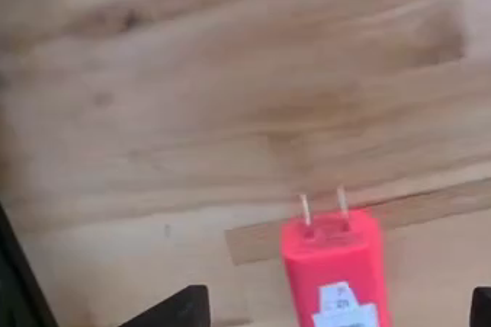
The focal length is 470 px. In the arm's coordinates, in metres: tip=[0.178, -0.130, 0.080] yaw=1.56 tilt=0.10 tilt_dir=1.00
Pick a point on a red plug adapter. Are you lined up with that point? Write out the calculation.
Red plug adapter: pixel (333, 278)
Going straight down, the gripper lands at: (303, 200)
Error right in the picture ≈ 0.006 m
Error up in the picture ≈ -0.015 m
Picture right, in the arm's axes = (cos(yaw), sin(yaw)) = (cos(1.56), sin(1.56)) = (0.011, 1.000)
Picture up, in the arm's axes = (-sin(yaw), cos(yaw)) = (-1.000, 0.011)
Move = error right · picture right + error up · picture up = 0.006 · (0.011, 1.000) + (-0.015) · (-1.000, 0.011) = (0.015, 0.006) m
Target = tip + move = (0.178, -0.130) + (0.015, 0.006) = (0.193, -0.124) m
Distance to move = √(0.015² + 0.006²) = 0.016 m
Lined up (within 0.02 m)? 0.016 < 0.02, so yes
